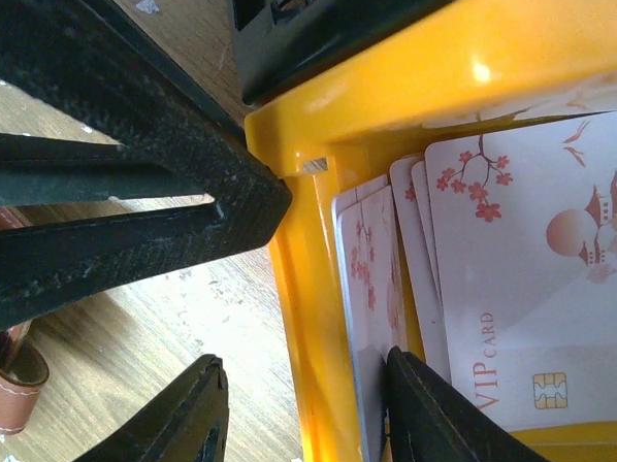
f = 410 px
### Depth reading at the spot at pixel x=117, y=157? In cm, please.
9.3cm

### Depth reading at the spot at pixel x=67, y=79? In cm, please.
4.5cm

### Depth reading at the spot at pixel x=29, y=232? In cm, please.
6.5cm

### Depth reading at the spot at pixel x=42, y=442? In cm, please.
16.2cm

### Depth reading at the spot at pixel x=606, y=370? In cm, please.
11.1cm

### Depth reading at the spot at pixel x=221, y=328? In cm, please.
13.9cm

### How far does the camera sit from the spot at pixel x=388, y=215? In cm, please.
10.5cm

